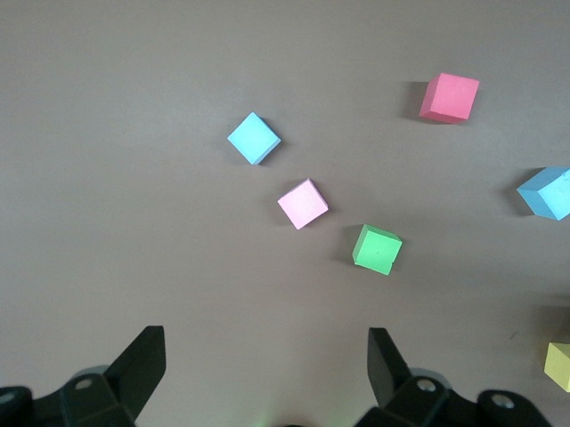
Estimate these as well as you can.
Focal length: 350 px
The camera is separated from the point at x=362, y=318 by 65.7cm.
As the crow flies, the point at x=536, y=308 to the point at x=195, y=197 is 66.3cm.
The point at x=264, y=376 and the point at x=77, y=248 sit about 45.1cm from each other.
